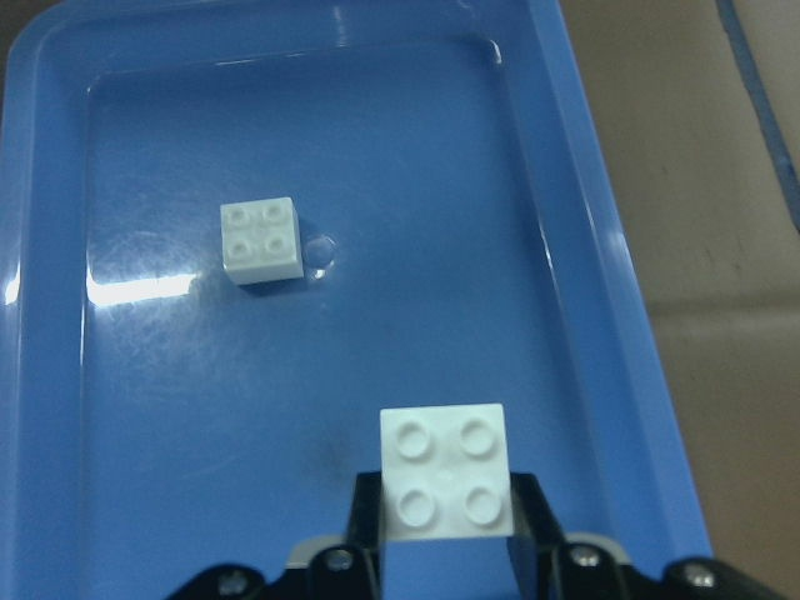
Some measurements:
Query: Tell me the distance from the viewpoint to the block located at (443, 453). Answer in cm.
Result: 14.4 cm
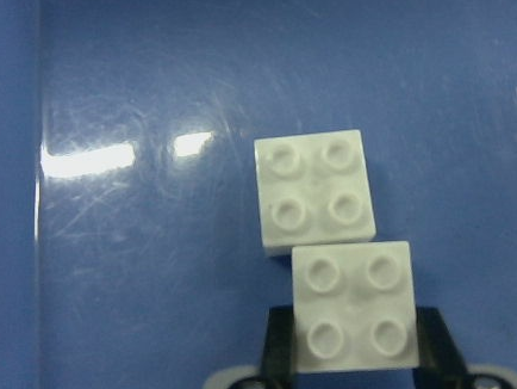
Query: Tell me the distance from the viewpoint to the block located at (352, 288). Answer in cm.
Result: 14.4 cm
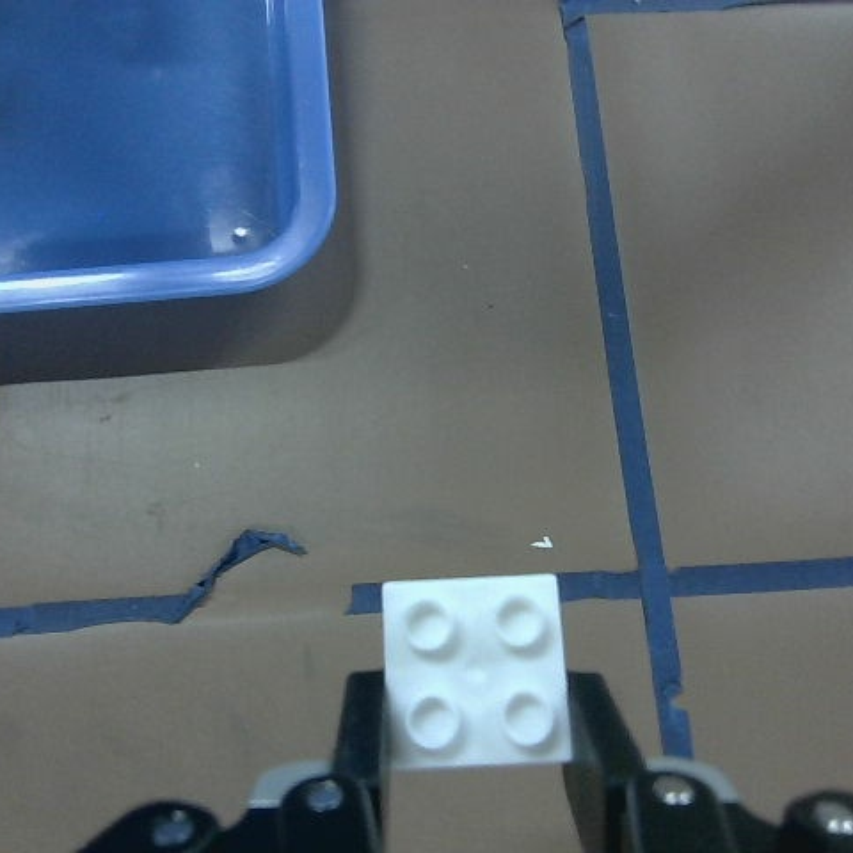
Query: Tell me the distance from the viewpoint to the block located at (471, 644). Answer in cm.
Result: 14.4 cm
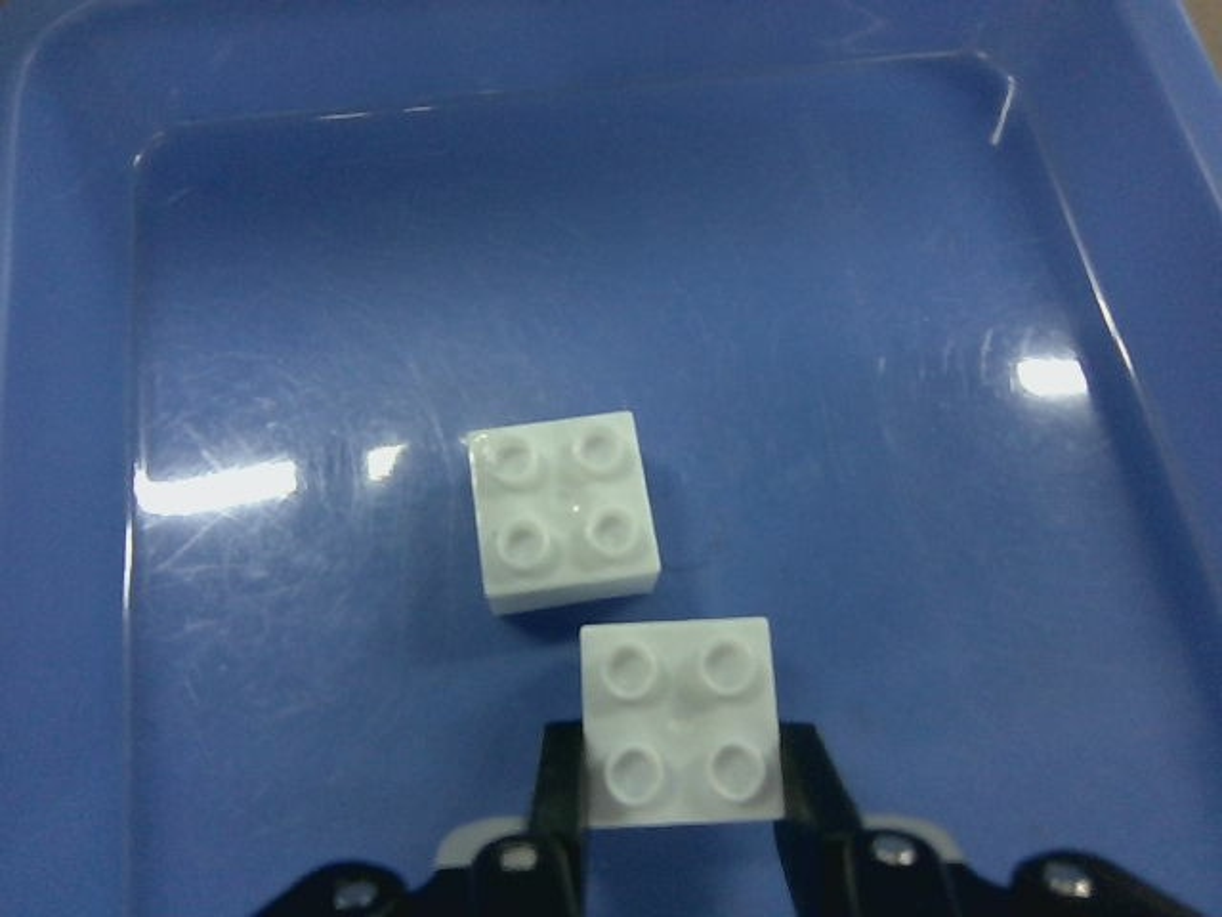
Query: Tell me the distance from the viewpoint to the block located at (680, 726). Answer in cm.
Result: 14.1 cm
